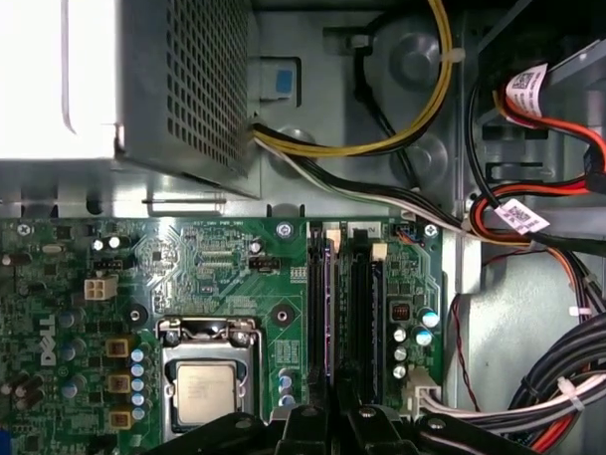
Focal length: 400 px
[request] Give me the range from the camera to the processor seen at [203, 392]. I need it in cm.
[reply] I'd estimate 19.4 cm.
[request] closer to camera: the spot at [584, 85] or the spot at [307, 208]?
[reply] The spot at [584, 85] is the nearer one.
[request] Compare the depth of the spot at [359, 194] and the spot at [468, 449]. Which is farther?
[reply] Probably the spot at [359, 194].
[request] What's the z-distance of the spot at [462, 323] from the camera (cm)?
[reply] Around 20.7 cm.
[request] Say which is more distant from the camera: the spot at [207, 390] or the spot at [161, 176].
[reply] The spot at [207, 390] is farther.
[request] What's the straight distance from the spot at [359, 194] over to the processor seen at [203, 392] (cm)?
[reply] That's roughly 12.5 cm.
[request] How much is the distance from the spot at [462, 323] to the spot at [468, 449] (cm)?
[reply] Best guess: 12.9 cm.
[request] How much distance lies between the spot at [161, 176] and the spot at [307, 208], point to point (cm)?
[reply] About 12.9 cm apart.
